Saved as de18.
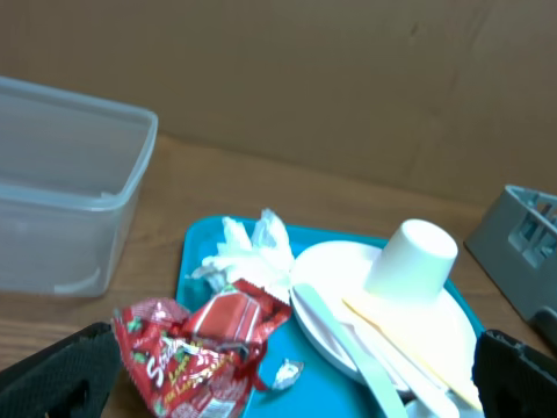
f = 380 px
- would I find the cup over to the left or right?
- right
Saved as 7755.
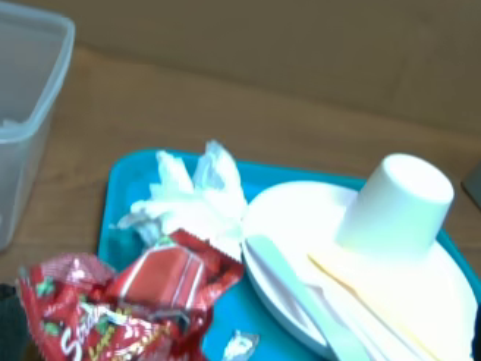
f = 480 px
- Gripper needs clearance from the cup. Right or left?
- left
